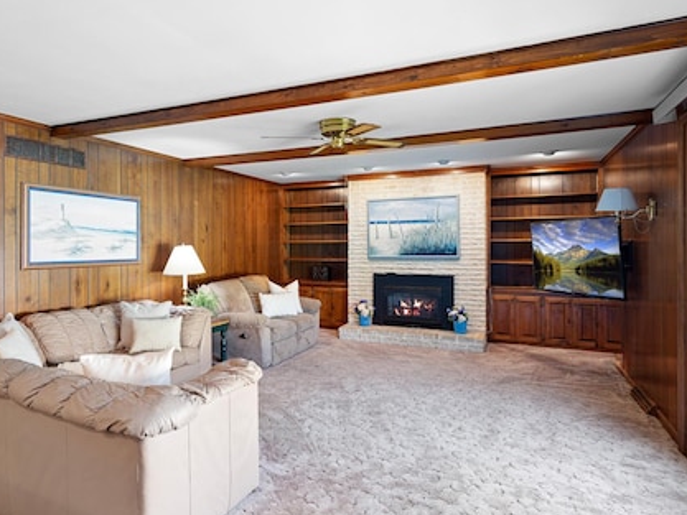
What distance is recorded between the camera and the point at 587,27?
242 cm

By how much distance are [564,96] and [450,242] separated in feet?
11.3

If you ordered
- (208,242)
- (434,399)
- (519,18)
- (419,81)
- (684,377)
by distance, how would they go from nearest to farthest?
(519,18) < (419,81) < (684,377) < (434,399) < (208,242)

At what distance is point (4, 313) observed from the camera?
3.51 m

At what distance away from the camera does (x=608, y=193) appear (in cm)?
462

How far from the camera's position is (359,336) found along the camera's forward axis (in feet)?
22.6

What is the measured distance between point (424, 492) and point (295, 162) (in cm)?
430

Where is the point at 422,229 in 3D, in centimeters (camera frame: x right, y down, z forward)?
(108, -41, 700)

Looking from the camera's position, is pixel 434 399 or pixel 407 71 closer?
pixel 407 71

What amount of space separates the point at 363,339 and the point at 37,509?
5.07 meters

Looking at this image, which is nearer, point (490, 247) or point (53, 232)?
point (53, 232)

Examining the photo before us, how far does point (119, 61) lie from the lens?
2.53 meters

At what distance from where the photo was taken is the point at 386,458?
10.4 ft

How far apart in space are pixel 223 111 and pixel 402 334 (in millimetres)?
4279

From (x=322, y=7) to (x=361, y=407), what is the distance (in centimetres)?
314

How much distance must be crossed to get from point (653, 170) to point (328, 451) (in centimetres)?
334

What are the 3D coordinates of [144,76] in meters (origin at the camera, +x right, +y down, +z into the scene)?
(-1.24, -1.13, 2.77)

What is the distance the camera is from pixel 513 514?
2592mm

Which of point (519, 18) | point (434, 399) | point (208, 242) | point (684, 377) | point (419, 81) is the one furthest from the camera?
point (208, 242)

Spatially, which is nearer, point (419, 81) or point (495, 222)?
point (419, 81)

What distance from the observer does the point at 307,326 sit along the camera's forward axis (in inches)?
245

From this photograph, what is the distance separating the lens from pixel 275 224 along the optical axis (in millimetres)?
8085

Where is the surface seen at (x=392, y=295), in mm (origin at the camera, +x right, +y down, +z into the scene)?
(685, 554, 7231)
